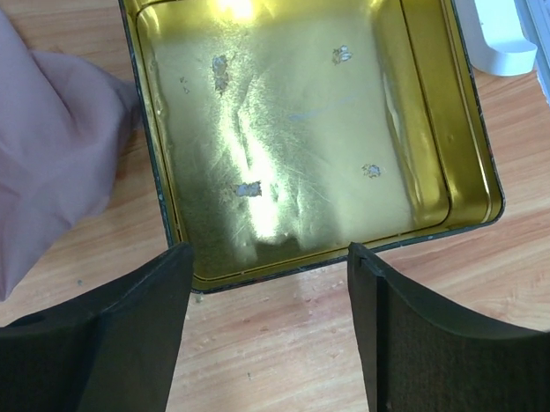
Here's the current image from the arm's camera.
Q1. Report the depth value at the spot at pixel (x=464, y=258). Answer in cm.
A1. about 24.4 cm

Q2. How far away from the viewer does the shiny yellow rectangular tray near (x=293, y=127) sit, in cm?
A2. about 23.4 cm

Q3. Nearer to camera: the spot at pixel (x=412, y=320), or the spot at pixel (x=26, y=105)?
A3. the spot at pixel (x=412, y=320)

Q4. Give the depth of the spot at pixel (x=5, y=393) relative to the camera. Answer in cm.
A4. about 5.5 cm

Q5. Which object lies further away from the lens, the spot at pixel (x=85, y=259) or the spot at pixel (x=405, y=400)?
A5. the spot at pixel (x=85, y=259)

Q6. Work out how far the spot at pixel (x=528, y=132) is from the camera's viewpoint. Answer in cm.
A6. about 25.6 cm

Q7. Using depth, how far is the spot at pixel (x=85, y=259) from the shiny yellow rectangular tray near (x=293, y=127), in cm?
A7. about 14.4 cm

